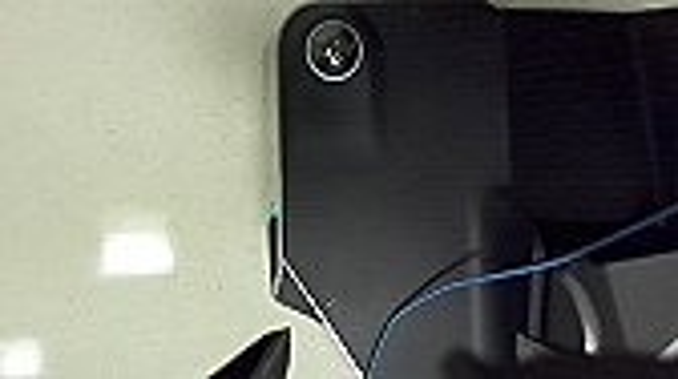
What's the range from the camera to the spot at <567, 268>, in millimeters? 320 millimeters.
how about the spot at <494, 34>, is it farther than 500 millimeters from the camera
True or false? False.
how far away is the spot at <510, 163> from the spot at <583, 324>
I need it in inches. 6.7 inches.
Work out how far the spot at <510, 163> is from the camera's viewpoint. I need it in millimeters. 398 millimeters.
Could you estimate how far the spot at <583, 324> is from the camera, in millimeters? 308 millimeters.
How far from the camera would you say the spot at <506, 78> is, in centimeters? 40.6 centimeters.
